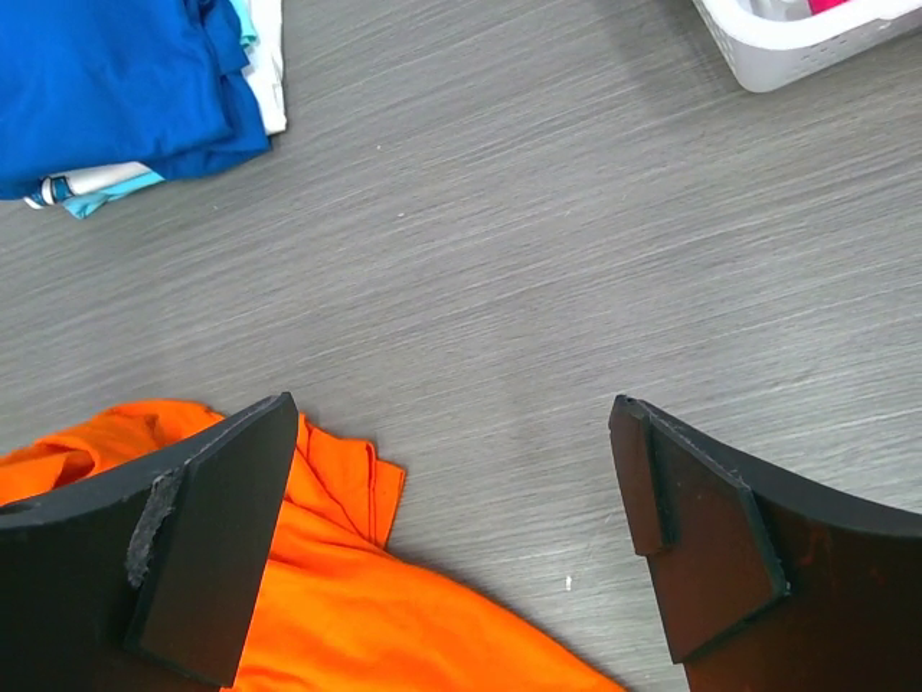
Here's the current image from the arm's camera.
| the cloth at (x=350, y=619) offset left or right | left 6.8 centimetres |
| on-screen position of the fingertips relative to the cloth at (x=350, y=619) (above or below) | above |
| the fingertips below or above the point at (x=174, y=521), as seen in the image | above |
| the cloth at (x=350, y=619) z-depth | 35.0 centimetres |
